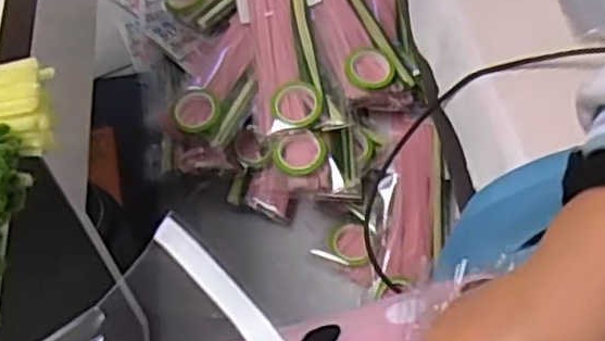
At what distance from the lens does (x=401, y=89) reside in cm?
90.2

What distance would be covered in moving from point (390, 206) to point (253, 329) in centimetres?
64.2

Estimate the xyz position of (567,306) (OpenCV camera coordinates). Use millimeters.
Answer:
(118, 60, 335)

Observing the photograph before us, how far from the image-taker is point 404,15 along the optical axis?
92.6 cm

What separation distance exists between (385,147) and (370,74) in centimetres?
9.1

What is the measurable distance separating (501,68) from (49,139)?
1.344 ft

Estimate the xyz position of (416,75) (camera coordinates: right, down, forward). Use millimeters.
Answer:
(142, -118, 913)

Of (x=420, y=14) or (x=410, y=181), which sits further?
(x=410, y=181)

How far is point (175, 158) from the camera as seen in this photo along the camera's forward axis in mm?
946

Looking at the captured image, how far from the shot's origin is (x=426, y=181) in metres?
0.91

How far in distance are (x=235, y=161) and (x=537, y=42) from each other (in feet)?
1.39

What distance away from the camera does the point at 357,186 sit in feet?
2.76

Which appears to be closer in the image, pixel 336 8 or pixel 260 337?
pixel 260 337

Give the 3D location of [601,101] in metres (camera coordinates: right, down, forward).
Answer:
(0.151, -0.035, 0.373)

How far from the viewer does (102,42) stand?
115.8 centimetres

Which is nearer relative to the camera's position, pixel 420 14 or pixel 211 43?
pixel 420 14

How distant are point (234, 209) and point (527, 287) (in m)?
0.66

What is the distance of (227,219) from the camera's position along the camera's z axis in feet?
3.23

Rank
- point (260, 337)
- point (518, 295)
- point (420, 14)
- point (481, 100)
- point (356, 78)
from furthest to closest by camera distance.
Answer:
1. point (356, 78)
2. point (420, 14)
3. point (481, 100)
4. point (518, 295)
5. point (260, 337)

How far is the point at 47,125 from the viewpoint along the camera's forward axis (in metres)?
0.40

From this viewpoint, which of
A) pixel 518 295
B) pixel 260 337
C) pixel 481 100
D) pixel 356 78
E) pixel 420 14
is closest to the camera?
pixel 260 337

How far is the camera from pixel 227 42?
978 mm

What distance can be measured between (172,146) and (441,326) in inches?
25.02
